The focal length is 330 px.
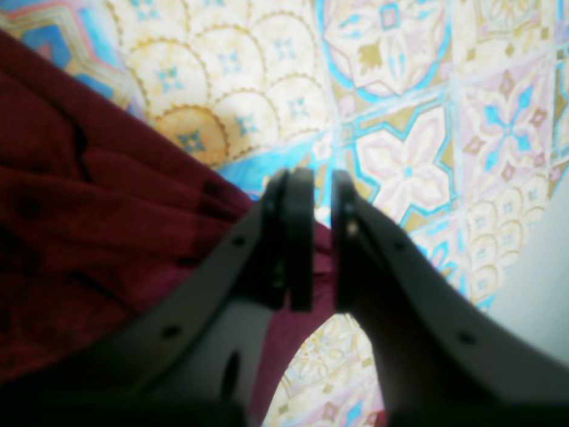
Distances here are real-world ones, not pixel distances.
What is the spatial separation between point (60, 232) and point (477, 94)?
9.32 inches

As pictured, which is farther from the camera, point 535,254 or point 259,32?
point 535,254

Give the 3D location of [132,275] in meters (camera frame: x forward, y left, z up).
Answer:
(0.151, 0.065, -0.027)

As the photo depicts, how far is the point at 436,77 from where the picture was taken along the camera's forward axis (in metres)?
0.193

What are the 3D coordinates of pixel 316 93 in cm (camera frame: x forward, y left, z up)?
(17.3, -1.7, 6.3)

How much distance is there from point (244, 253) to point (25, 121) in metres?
0.102

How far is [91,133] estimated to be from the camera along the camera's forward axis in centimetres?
13.5

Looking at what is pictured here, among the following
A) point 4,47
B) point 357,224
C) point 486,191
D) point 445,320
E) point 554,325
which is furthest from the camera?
point 554,325

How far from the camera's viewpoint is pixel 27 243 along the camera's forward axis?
135mm

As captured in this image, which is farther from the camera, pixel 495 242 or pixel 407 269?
pixel 495 242

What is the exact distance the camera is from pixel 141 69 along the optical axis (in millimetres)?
148

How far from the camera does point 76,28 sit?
0.453 ft

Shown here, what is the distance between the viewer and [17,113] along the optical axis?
0.125 metres

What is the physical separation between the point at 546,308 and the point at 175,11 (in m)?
0.377

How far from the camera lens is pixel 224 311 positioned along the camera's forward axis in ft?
0.220

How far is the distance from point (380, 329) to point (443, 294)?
22mm

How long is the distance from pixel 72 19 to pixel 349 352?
0.757 feet

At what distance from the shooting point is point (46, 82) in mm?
127

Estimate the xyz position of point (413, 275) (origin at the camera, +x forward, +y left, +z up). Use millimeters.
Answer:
(69, -28, -13)

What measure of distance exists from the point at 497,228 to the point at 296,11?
21.1 centimetres

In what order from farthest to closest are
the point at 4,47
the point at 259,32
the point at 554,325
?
the point at 554,325 > the point at 259,32 > the point at 4,47

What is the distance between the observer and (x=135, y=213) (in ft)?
0.470

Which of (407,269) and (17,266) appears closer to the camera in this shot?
(407,269)
